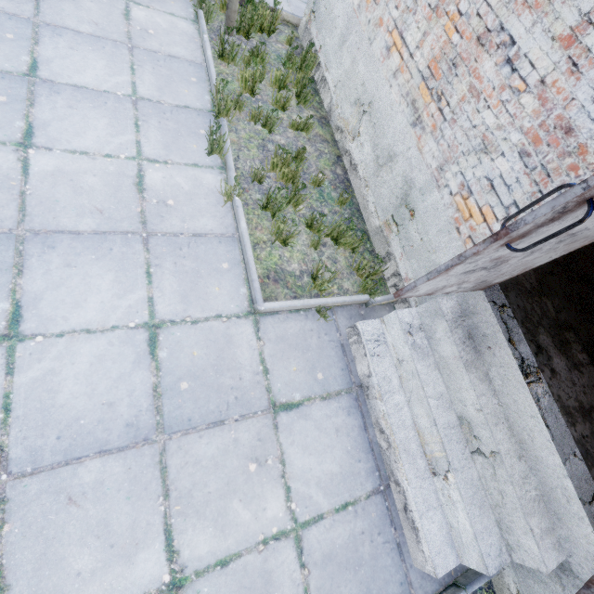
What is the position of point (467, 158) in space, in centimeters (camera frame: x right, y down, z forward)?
(174, -142, 303)

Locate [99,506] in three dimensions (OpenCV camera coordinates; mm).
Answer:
(-1453, 1542, 2188)

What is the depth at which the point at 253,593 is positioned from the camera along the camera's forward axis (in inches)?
91.9

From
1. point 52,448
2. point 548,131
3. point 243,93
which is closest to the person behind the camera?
point 52,448

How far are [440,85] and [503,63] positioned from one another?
67 centimetres

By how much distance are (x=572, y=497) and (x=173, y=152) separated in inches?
206

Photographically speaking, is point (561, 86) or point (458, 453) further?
point (458, 453)

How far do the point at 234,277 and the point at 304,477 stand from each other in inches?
84.2

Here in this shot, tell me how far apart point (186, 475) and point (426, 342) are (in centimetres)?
265

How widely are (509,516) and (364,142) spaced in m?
4.67

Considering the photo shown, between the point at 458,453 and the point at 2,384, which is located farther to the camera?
the point at 458,453

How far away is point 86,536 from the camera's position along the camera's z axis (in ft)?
6.89

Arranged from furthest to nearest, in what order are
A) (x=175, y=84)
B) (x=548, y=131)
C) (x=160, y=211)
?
(x=175, y=84) > (x=160, y=211) > (x=548, y=131)

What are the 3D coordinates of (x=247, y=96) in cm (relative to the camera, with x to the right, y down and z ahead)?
(-76, -308, 457)

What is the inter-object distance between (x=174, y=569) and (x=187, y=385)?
1321 millimetres

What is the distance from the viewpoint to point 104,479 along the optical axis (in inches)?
88.7

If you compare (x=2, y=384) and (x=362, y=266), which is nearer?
(x=2, y=384)

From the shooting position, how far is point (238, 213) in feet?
11.5

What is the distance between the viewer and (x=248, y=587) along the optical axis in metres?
2.34

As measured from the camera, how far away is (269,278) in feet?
11.4

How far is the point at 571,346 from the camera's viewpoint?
126 inches

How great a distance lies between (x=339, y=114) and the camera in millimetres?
4902

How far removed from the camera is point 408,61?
3590 millimetres
